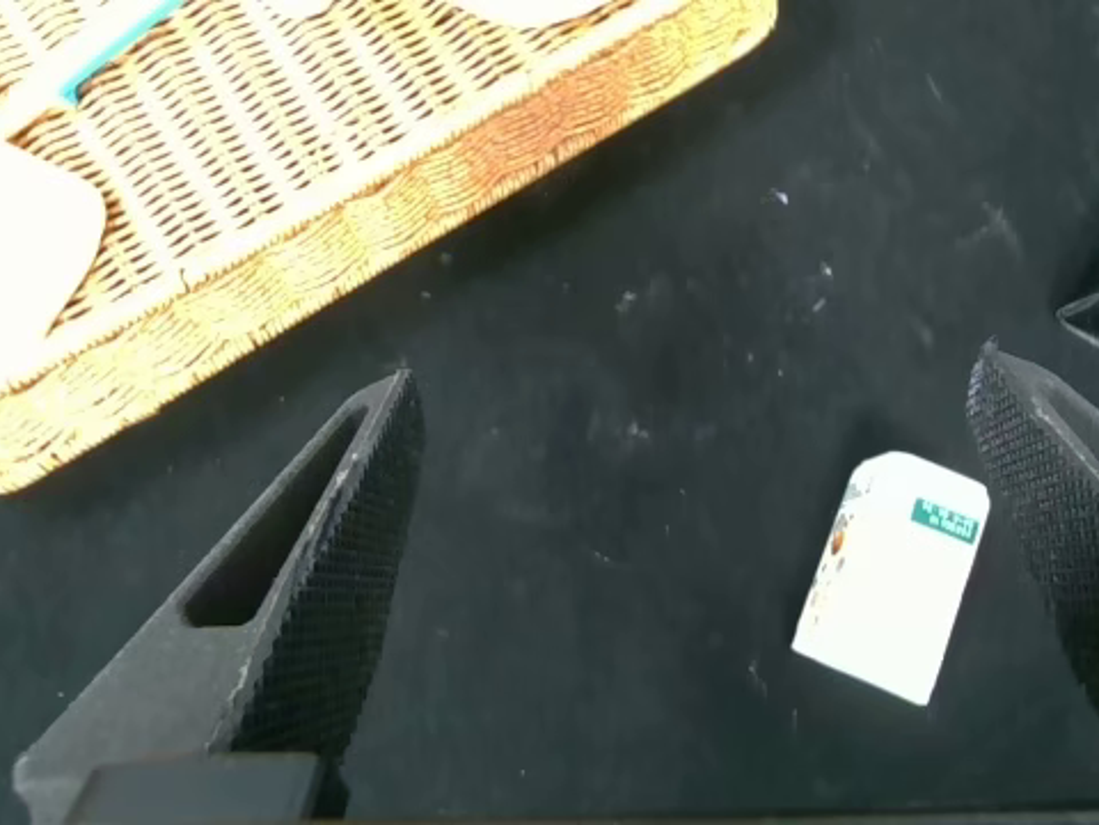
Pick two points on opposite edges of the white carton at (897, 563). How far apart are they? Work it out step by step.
Physical span ≈ 7.8 cm
Edges: (858, 676), (932, 464)
Span in the image = √((932 − 858)² + (676 − 464)²) = 225 px
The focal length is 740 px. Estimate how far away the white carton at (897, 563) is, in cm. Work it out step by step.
Distance from the camera = focal length × physical span ÷ span in the image = 740 × 7.8 ÷ 225 = 25.7 cm
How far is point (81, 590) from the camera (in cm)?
28.0
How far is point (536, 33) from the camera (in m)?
0.322
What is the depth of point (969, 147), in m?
0.329
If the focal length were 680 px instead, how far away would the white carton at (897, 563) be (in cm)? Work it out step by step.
Distance from the camera = focal length × physical span ÷ span in the image = 680 × 7.8 ÷ 225 = 23.6 cm
